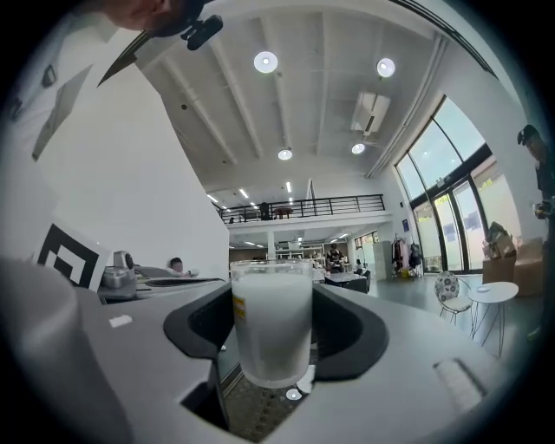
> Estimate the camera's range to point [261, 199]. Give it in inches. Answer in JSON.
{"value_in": 306.8}
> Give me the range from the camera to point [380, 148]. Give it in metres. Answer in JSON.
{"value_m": 3.968}
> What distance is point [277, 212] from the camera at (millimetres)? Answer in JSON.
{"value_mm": 5242}
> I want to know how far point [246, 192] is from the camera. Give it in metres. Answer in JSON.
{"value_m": 7.100}
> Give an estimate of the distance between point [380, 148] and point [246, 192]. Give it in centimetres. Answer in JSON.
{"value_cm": 667.4}
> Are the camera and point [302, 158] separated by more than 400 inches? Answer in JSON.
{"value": false}
